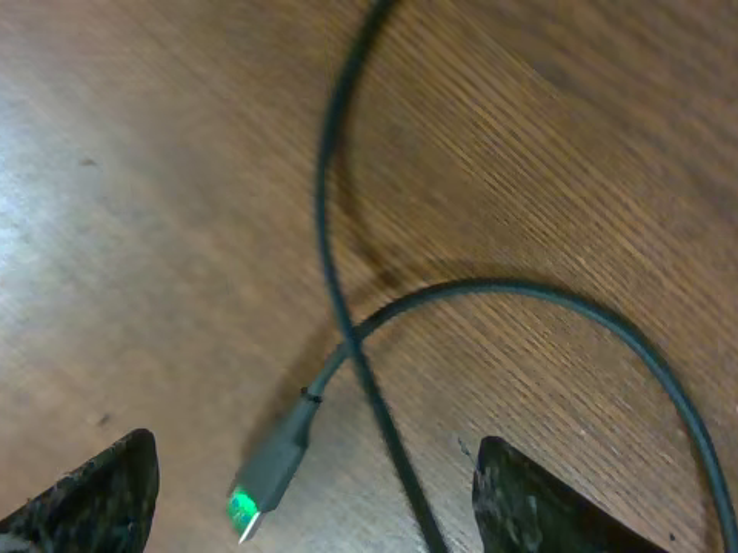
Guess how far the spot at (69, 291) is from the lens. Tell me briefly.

Roughly 14.6 cm.

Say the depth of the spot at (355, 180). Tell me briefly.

It's roughly 14.3 cm from the lens.

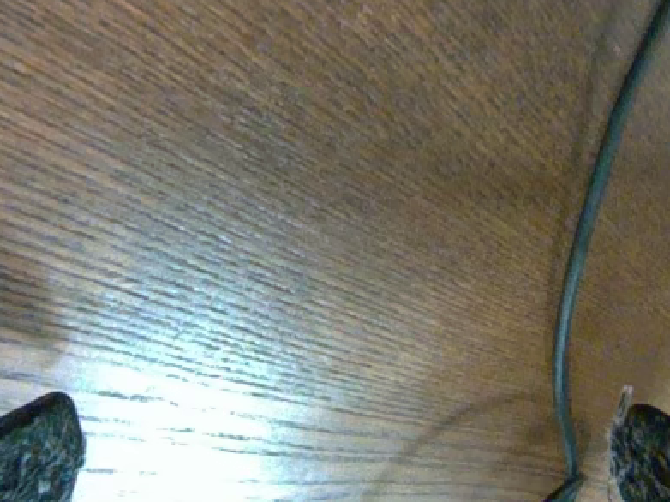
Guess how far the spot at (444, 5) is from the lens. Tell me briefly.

Roughly 10.3 cm.

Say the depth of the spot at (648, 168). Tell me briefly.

It's roughly 15.3 cm from the lens.

